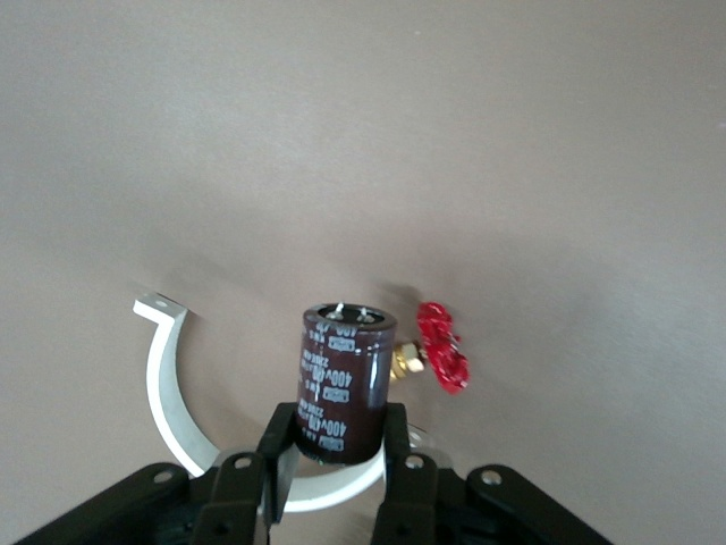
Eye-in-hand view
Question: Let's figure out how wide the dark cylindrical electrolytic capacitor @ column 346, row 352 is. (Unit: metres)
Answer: ~0.028 metres

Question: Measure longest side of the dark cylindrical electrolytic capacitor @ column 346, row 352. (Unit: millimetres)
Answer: ~51 millimetres

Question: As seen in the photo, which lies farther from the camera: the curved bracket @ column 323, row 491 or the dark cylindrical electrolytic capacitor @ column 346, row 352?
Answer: the curved bracket

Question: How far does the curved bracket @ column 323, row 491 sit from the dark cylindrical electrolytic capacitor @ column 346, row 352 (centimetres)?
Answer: ~18.3 centimetres

